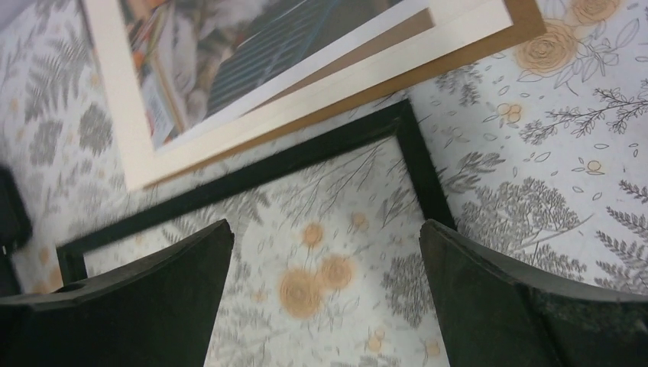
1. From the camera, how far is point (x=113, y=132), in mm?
381 millimeters or so.
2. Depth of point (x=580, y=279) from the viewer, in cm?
Estimated at 23.1 centimeters.
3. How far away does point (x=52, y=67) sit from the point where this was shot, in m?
0.418 meters or so.
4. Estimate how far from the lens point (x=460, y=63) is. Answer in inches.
I'd say 10.2 inches.
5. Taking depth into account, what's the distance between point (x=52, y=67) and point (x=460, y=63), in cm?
Close to 48.6 centimeters.
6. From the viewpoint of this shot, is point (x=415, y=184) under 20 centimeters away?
nope
